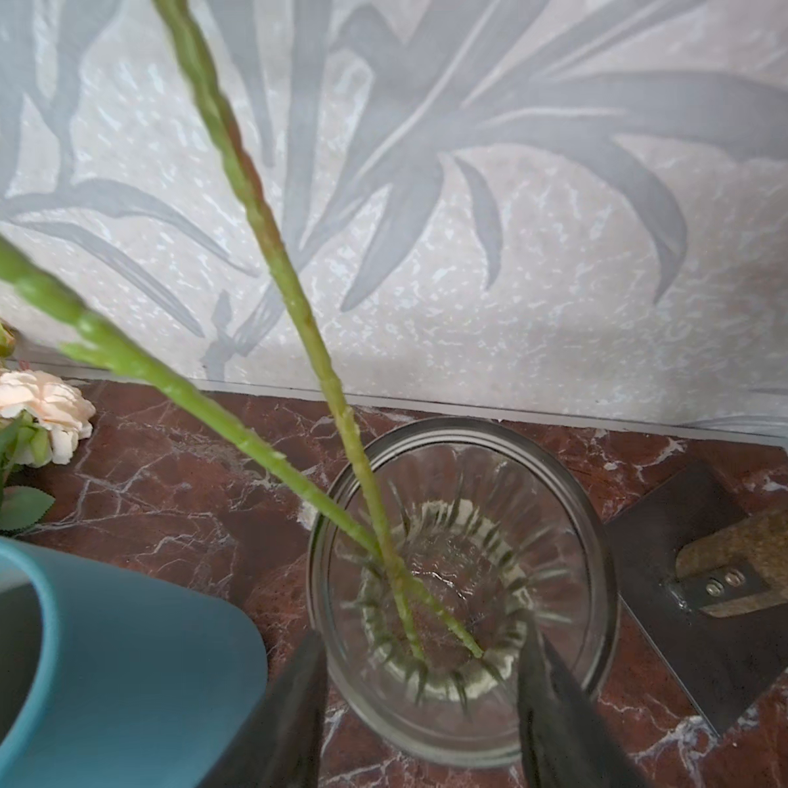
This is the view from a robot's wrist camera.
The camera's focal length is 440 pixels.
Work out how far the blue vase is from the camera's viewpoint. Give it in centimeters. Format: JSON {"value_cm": 14.0}
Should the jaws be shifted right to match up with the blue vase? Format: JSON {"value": false}
